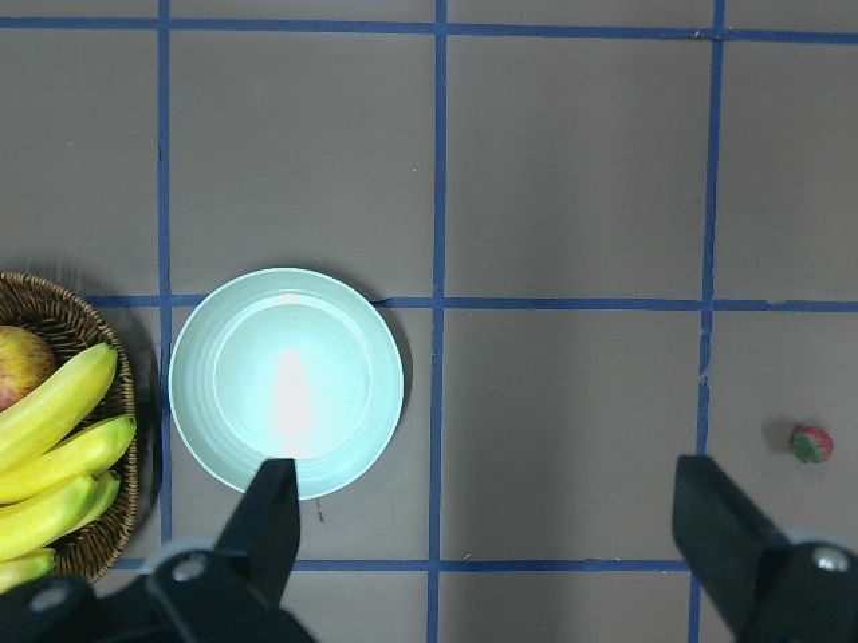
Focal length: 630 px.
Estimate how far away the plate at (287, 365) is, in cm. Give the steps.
True size ≈ 19.3 cm
Edges: (171, 366), (400, 397)
Size in the image = √((400 − 171)² + (397 − 366)²) = 231 px
Depth = focal length × true size / size in the image = 630 × 19.3 / 231 = 52.6 cm
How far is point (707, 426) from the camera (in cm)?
55.7
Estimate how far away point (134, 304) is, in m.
0.539
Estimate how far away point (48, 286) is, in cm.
49.8
